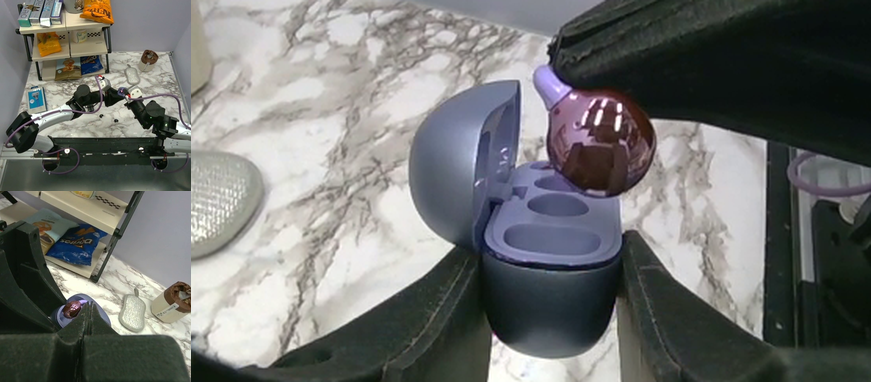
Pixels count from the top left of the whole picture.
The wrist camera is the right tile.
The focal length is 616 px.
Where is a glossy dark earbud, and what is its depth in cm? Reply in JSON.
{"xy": [602, 138], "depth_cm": 10.0}
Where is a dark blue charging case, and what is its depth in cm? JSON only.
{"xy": [548, 318], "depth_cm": 11.4}
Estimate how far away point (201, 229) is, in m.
0.41
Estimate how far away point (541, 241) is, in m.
0.12
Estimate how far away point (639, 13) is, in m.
0.10
